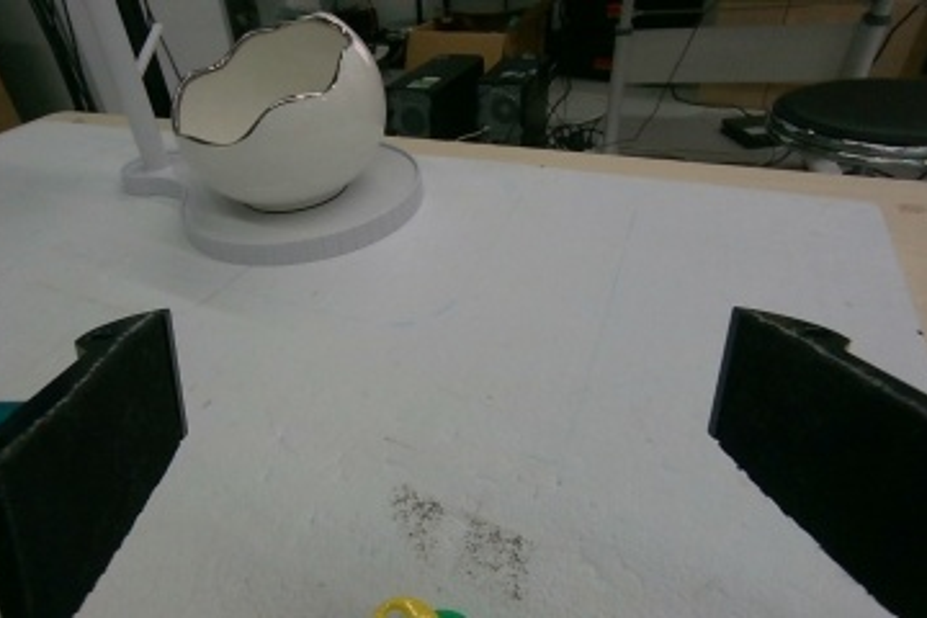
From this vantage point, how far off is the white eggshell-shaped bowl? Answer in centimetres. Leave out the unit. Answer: 29.5
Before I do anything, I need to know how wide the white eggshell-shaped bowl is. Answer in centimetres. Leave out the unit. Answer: 12.4
